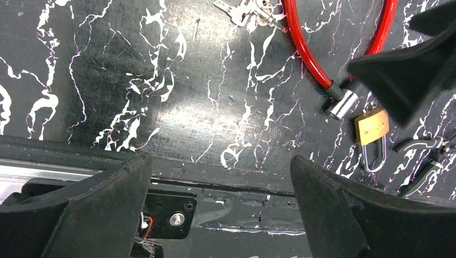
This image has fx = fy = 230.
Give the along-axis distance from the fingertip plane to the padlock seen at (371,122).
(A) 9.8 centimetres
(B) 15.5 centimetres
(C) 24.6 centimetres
B
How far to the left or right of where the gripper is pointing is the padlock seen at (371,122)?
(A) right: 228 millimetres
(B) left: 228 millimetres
A
